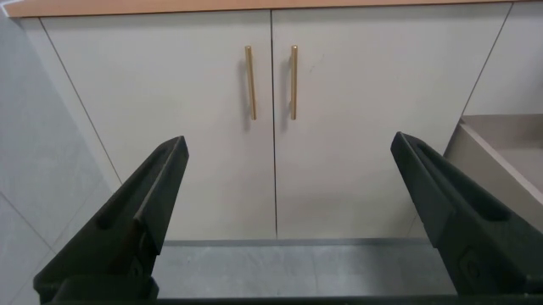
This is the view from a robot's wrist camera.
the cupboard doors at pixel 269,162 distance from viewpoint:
66.0 cm
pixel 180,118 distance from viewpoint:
58.5 cm
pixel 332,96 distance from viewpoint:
55.2 cm
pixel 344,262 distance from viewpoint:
88.7 cm
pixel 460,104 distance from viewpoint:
56.2 cm
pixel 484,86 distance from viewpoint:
54.0 cm
